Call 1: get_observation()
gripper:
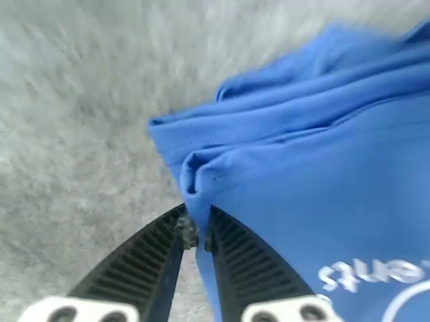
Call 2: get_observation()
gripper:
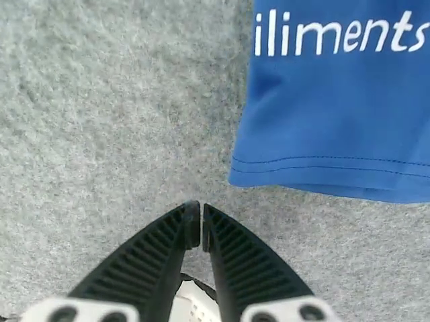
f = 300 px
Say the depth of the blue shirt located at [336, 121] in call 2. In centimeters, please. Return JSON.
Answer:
{"answer_cm": 16.0}
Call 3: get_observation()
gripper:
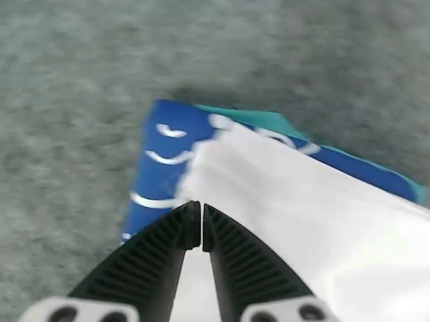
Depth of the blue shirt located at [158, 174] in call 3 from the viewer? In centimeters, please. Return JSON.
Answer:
{"answer_cm": 15.2}
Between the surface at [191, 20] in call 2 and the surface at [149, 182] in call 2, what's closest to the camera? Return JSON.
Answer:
{"answer": "surface at [191, 20] in call 2"}
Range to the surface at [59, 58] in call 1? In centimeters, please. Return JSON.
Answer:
{"answer_cm": 13.0}
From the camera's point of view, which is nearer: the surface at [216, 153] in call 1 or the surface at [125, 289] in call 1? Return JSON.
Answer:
{"answer": "surface at [125, 289] in call 1"}
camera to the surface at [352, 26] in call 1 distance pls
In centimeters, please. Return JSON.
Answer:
{"answer_cm": 12.2}
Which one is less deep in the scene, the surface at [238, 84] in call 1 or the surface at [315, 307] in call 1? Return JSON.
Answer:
{"answer": "surface at [315, 307] in call 1"}
